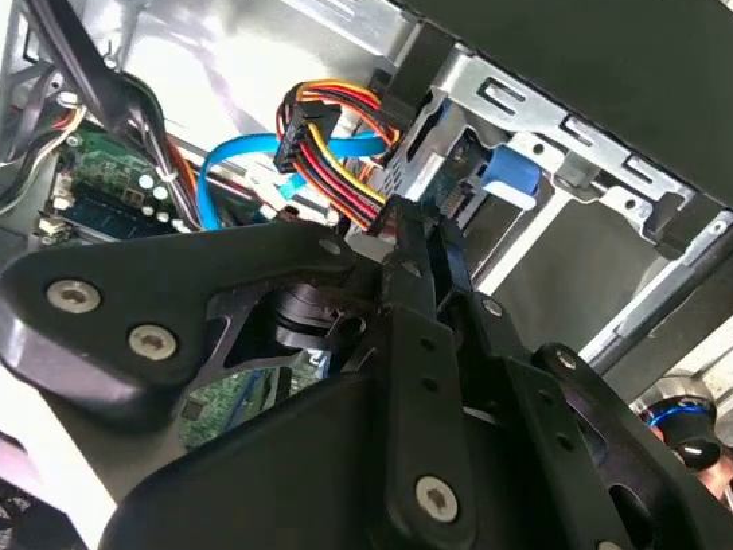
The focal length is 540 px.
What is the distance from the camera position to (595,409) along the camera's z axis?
0.106m

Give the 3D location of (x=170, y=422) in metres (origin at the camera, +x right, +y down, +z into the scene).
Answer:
(-0.026, 0.019, 0.071)

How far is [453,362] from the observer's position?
0.090 m

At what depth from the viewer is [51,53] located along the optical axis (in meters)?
0.171

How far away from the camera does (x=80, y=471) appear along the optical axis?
64 mm

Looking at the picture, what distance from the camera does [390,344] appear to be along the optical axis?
8.7 cm

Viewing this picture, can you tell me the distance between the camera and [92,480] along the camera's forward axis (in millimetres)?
62

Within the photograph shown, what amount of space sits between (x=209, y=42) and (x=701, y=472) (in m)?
0.463

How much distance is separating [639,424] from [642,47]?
84mm

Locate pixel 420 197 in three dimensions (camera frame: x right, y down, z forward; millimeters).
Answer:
(17, -25, 170)

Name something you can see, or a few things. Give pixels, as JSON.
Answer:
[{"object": "coloured disk wire", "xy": [336, 155]}]

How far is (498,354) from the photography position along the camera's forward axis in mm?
109

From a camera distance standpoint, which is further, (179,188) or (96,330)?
(179,188)

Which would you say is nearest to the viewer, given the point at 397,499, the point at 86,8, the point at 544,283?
the point at 397,499

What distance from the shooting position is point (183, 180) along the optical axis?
0.249m

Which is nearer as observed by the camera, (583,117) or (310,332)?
(310,332)

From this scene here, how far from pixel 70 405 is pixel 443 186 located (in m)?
0.128

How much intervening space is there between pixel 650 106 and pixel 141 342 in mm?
124
